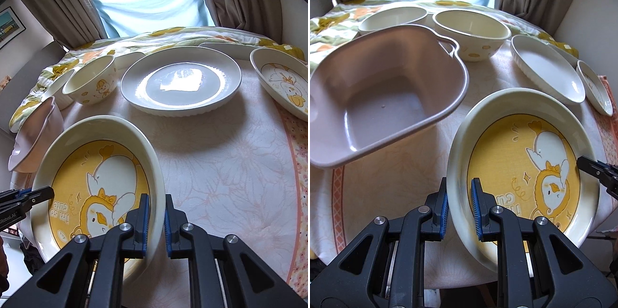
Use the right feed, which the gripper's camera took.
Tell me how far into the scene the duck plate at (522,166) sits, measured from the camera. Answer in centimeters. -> 14.3 cm
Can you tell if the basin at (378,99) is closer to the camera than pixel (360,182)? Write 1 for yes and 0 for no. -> 0
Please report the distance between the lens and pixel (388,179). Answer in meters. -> 0.120 m
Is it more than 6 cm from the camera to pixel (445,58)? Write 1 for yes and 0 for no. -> 1
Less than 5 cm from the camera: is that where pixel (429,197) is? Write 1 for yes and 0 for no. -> 0
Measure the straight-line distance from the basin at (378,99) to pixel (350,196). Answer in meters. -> 0.110 m
